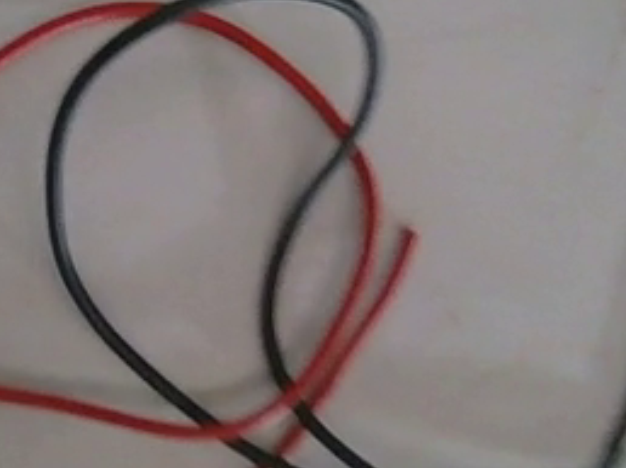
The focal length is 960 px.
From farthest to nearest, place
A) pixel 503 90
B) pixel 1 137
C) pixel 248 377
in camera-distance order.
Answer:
1. pixel 503 90
2. pixel 248 377
3. pixel 1 137

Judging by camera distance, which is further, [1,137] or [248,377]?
[248,377]

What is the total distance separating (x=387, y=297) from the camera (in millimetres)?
217

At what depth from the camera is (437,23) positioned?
223mm

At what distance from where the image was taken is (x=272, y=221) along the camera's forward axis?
208 millimetres

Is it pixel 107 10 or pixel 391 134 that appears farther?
pixel 391 134

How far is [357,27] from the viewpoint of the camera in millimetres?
215

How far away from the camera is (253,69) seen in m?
0.205

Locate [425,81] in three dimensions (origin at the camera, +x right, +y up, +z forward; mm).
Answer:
(25, 34, 222)

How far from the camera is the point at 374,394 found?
0.218 meters

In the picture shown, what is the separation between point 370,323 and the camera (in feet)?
0.709

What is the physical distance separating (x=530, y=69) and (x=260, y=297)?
0.275 feet

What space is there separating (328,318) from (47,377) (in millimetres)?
63

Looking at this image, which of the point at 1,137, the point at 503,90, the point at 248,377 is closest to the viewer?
the point at 1,137

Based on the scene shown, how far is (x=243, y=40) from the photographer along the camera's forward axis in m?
0.202

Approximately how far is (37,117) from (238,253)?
0.168ft

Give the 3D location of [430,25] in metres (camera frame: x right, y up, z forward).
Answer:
(0.026, 0.047, 0.222)

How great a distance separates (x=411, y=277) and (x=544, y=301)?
0.035 meters

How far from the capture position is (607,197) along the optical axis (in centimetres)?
24.2

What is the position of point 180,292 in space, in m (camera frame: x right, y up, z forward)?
(-0.028, -0.012, 0.200)
